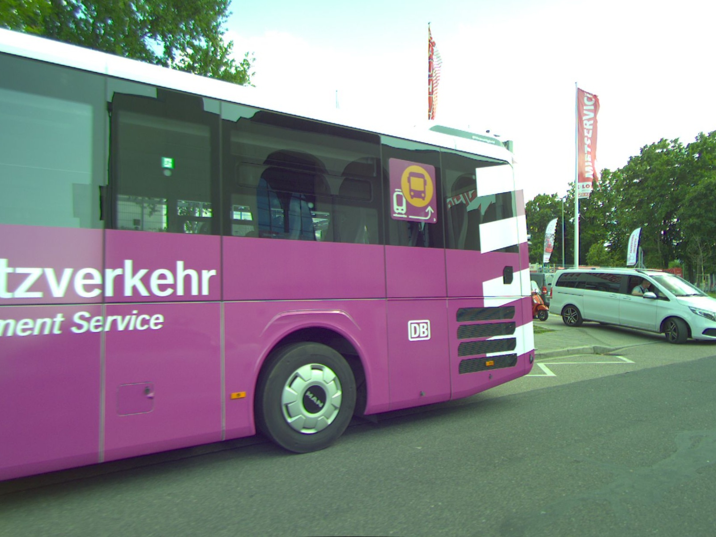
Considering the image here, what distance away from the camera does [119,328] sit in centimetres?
320

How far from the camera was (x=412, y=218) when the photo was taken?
4807 millimetres

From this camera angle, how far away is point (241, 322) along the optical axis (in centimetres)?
368

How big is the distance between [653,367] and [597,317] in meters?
6.50

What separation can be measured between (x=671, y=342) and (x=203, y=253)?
12393 mm

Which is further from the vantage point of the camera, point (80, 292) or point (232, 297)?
point (232, 297)

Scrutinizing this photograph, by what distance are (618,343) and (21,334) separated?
12.4 m

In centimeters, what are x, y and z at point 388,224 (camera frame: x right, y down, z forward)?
(33, -45, 480)

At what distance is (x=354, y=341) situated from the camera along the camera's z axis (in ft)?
13.8

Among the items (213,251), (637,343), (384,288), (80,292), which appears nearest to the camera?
(80,292)

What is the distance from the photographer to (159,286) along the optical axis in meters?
3.39

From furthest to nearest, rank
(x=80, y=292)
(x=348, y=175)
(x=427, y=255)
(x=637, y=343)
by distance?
1. (x=637, y=343)
2. (x=348, y=175)
3. (x=427, y=255)
4. (x=80, y=292)

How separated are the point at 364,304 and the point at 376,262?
0.44 metres

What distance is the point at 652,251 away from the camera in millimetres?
64797

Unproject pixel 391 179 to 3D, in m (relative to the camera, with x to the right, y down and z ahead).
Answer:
(0.36, -0.91, 4.65)

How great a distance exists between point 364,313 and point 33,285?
8.76ft

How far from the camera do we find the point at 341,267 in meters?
4.24

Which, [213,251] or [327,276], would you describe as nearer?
[213,251]

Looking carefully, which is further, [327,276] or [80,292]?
[327,276]

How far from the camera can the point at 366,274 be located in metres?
4.38

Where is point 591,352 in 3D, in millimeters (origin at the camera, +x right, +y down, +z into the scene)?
(5260, 1813, 9947)

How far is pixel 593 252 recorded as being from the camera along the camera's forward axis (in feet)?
192

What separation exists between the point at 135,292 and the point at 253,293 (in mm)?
908
